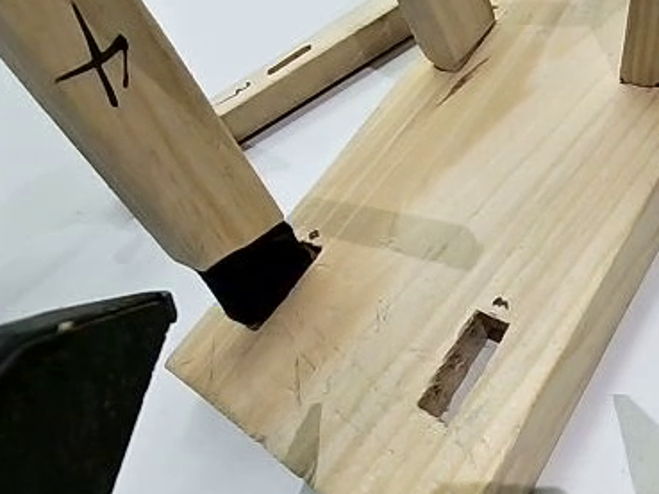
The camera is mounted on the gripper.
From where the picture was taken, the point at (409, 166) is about 22 centimeters away.
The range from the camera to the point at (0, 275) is 42 centimeters.
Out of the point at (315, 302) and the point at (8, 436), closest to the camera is the point at (8, 436).
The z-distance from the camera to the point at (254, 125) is 35 centimeters.
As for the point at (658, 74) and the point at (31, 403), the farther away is the point at (658, 74).
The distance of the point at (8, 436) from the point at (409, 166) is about 18 centimeters.
